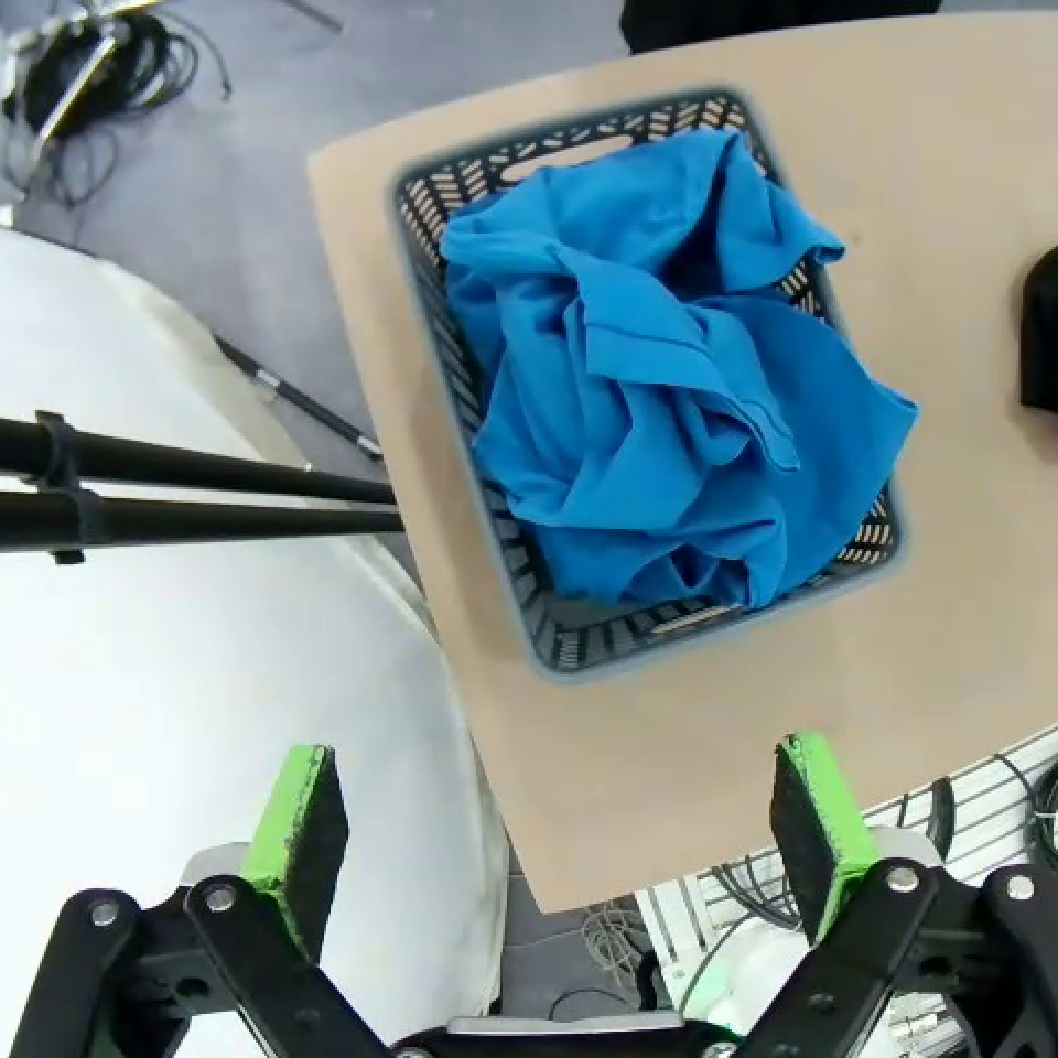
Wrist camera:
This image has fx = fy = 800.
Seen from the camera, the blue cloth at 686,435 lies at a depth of 38.4 cm.
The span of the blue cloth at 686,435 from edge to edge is 20.0 cm.
